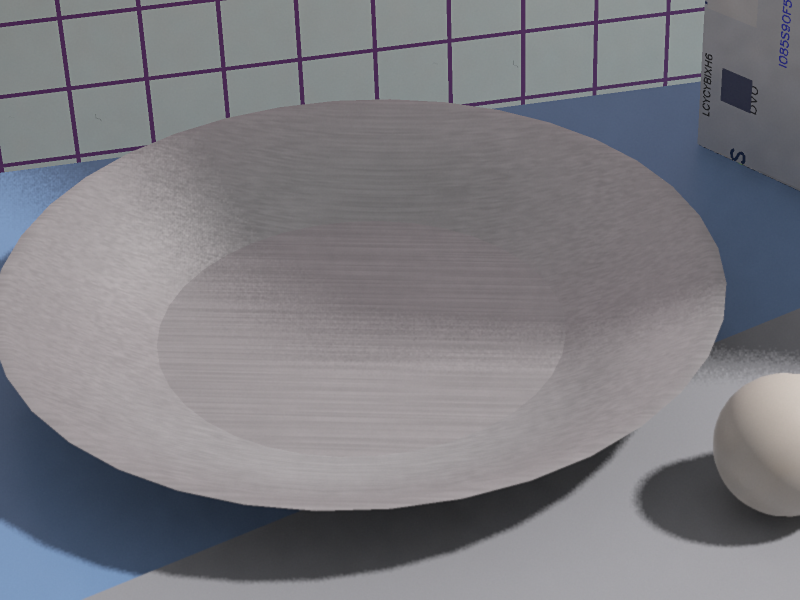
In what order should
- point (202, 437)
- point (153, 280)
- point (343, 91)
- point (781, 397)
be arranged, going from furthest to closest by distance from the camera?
1. point (343, 91)
2. point (153, 280)
3. point (202, 437)
4. point (781, 397)

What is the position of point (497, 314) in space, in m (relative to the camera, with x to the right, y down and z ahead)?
(0.027, 0.004, 0.595)

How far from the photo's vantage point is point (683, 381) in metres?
0.537

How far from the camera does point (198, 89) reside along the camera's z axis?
0.903 meters

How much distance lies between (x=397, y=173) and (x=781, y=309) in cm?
12.4

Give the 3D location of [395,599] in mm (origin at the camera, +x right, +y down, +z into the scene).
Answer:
(-1, 71, 506)

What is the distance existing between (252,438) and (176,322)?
0.059 m

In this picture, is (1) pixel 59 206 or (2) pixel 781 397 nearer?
(2) pixel 781 397

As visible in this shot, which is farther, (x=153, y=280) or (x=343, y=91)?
(x=343, y=91)

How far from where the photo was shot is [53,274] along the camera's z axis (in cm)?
59.5

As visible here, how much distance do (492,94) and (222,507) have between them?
0.429m

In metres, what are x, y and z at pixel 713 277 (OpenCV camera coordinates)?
(0.085, -0.006, 0.575)

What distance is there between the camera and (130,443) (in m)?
0.531

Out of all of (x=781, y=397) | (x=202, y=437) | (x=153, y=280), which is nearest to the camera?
(x=781, y=397)

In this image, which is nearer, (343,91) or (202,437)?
(202,437)

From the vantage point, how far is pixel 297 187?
25.38 inches

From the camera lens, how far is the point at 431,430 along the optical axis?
0.553 m

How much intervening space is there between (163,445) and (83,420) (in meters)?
0.021

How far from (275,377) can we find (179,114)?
0.354 m

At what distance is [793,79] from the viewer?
2.091 ft

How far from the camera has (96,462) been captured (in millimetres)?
556

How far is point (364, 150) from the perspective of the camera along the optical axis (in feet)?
2.140

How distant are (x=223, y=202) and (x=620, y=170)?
0.118 metres
